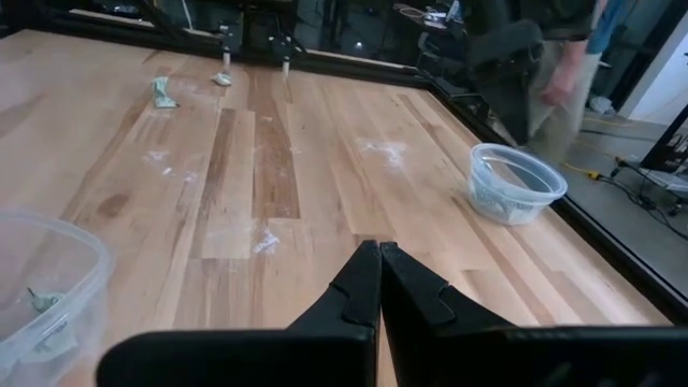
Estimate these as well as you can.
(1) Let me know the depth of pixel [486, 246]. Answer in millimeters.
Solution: About 345 millimeters
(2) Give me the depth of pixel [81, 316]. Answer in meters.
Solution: About 0.172 meters
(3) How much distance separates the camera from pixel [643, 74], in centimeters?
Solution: About 356.7 centimeters
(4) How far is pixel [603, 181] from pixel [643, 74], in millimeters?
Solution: About 1721 millimeters
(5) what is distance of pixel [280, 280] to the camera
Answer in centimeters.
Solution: About 25.9 centimeters
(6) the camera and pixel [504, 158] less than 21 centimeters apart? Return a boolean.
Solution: False
